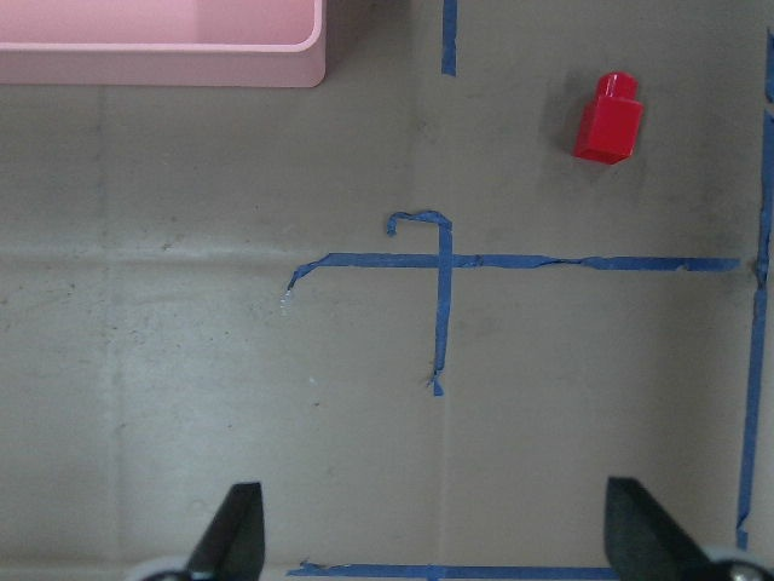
Operator: I'd like to know the width of the red block at pixel 613,114. [m] Roughly is fine. Leave out the unit.
Robot: 0.04
Operator: Please, the length of the red block at pixel 613,114 (m)? Roughly is fine. Leave out the unit.
Robot: 0.06
Operator: What is the distance between the camera and the red block at pixel 613,114 (m)? Roughly is fine. Leave out the unit.
Robot: 0.38
